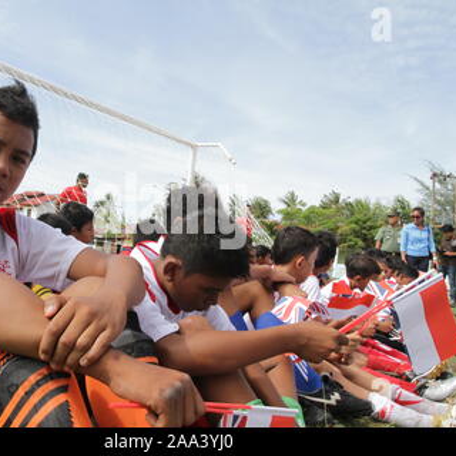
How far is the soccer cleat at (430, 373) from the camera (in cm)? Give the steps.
Opposite edges: (407, 377), (447, 367)
Actual size: about 28.6 cm
Size in the image = sqrt((447 - 407)^2 + (377 - 367)^2) = 41 px
Focal length: about 460 px
Depth = focal length * actual size / size in the image = 460 * 28.6 / 41 = 320.9 cm
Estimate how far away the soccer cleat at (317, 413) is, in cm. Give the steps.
Opposite edges: (299, 397), (335, 424)
Actual size: about 23.3 cm
Size in the image = sqrt((335 - 299)^2 + (424 - 397)^2) = 45 px
Depth = focal length * actual size / size in the image = 460 * 23.3 / 45 = 238.2 cm
